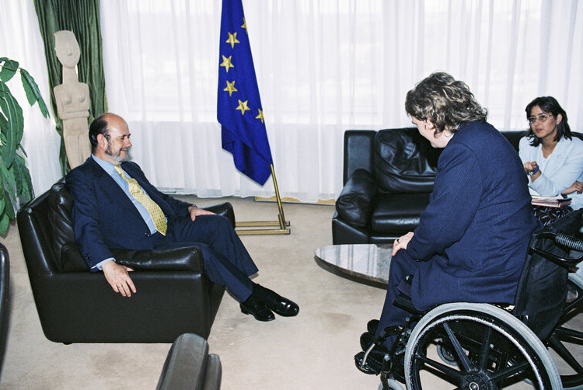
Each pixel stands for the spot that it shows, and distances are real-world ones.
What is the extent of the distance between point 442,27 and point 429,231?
2.88m

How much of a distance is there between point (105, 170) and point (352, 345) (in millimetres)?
1441

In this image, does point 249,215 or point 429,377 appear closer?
point 429,377

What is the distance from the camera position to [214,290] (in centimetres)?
274

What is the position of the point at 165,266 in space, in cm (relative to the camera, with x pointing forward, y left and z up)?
(250, 56, -32)

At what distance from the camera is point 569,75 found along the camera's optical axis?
4.13 metres

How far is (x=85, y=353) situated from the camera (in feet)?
8.59

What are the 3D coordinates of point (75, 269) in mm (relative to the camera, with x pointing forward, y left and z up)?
(2534, 973, -338)

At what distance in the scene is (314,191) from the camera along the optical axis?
4798mm

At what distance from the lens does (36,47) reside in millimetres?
4754

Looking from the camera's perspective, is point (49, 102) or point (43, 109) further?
point (49, 102)

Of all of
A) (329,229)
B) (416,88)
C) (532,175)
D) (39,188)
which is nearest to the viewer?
(416,88)

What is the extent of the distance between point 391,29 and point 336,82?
0.59 meters

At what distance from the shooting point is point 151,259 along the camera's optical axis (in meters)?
2.50

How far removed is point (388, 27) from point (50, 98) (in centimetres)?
289

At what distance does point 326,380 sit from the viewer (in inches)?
93.8

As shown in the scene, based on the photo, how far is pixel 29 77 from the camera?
274cm

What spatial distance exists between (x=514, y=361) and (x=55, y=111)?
4.18m

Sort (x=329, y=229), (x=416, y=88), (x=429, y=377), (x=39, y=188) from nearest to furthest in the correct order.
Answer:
(x=416, y=88)
(x=429, y=377)
(x=329, y=229)
(x=39, y=188)

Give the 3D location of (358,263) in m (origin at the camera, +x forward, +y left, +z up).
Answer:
(2.74, -0.33, -0.33)

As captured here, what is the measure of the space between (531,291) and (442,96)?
689mm

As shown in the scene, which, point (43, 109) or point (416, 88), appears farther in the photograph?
point (43, 109)

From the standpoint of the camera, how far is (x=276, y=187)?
4195mm
